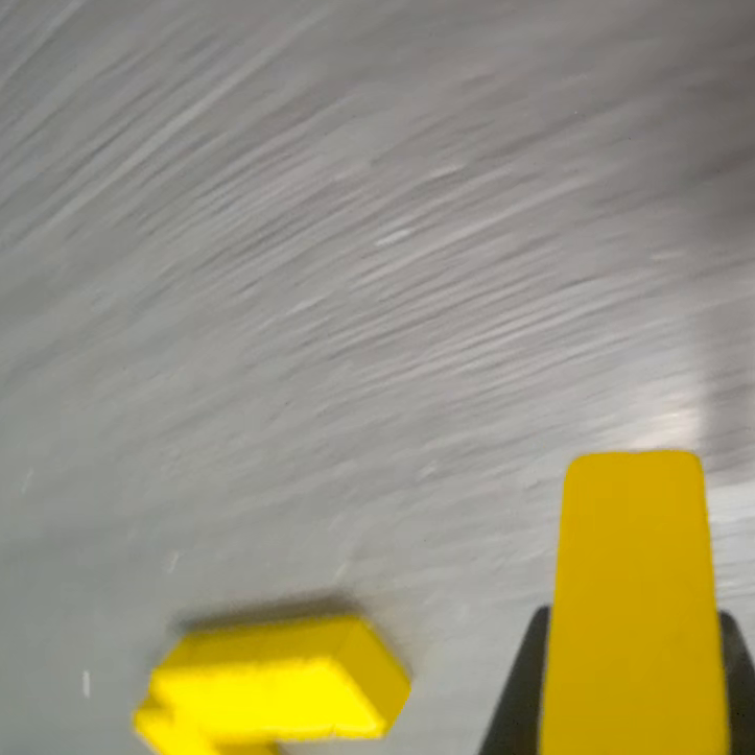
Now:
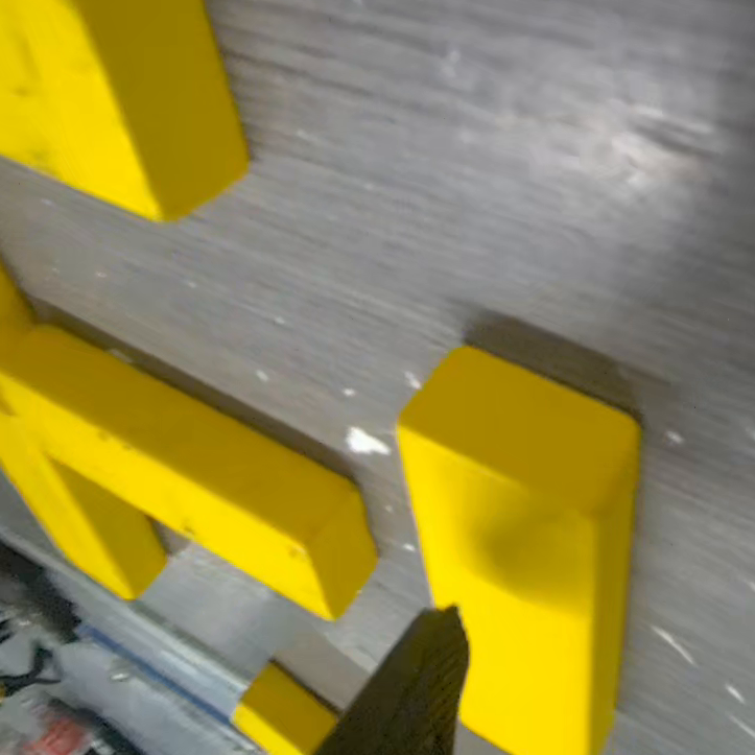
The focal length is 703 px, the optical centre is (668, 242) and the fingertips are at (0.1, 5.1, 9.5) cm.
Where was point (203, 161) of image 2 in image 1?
[393, 696]
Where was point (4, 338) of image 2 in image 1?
out of view
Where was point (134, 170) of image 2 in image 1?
[368, 716]
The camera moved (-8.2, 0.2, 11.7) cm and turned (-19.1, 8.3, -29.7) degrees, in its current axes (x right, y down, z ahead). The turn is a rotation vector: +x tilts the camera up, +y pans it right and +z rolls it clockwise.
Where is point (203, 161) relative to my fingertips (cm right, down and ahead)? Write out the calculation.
In image 1: (393, 696)
Lens distortion: small, but non-square pixels can throw off triangulation
Depth by eye: about 8.8 cm
Right of the camera = (x - centre x) * depth / focal length = (203 - 668) * 8.8 / 703 = -5.8 cm
Down from the camera = (y - centre y) * depth / focal length = (161 - 242) * 8.8 / 703 = -1.0 cm
From the fingertips = (right, down, depth) - fingertips = (-5.8, -1.0, 8.8) - (0.1, 5.1, 9.5) = (-5.9, -6.1, -0.7) cm
Between the fingers? no
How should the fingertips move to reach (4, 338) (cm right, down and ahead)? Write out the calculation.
In image 1: out of view, so can't triangulate
Depth by eye: about 15.6 cm
Right of the camera = (x - centre x) * depth / focal length = (4 - 668) * 15.6 / 703 = -14.7 cm
Down from the camera = (y - centre y) * depth / focal length = (338 - 242) * 15.6 / 703 = 2.1 cm
From the fingertips = (right, down, depth) - fingertips = (-14.7, 2.1, 15.6) - (0.1, 5.1, 9.5) = (-14.8, -3.0, 6.1) cm
Between the fingers? no
